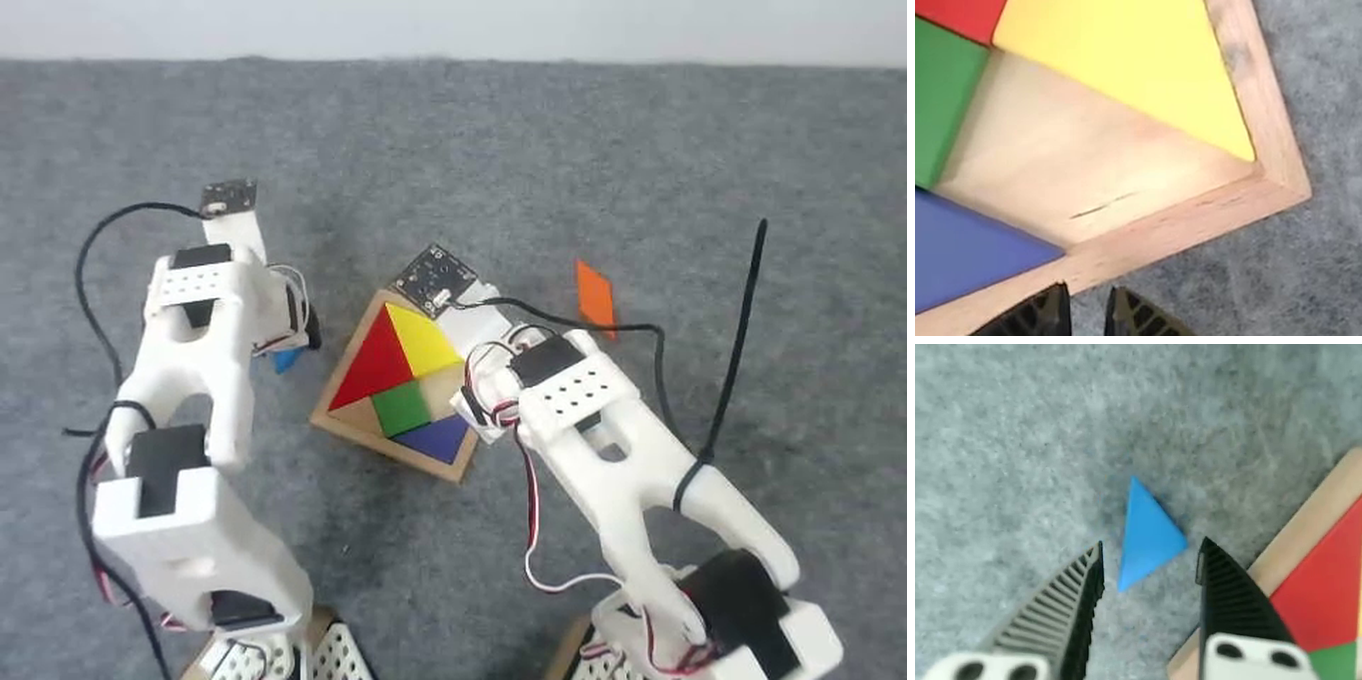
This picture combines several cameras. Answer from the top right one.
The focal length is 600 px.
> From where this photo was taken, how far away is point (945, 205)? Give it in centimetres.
14 cm.
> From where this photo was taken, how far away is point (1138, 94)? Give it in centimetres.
14 cm.
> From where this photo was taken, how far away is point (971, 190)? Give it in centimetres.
15 cm.
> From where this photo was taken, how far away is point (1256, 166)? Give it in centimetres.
15 cm.
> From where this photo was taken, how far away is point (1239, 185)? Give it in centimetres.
15 cm.
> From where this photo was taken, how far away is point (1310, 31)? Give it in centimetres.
16 cm.
